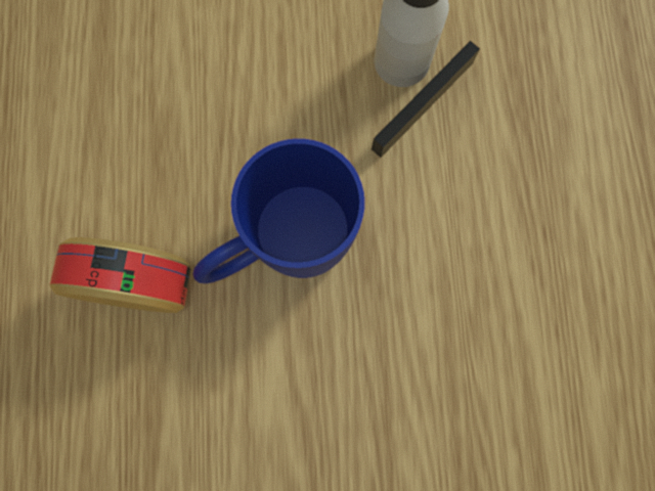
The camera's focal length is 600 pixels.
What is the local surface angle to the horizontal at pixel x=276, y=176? 85°
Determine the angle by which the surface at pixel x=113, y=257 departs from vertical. 81°
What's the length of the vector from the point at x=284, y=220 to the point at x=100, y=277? 0.140 metres
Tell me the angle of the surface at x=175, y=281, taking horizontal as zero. 69°
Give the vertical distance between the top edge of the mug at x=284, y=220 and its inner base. 0.075 metres
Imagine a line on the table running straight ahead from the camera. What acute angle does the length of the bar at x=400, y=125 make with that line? 43°
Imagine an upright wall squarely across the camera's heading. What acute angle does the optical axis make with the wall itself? 12°
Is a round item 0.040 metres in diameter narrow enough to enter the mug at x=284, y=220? Yes
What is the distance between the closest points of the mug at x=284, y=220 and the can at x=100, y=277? 0.005 metres
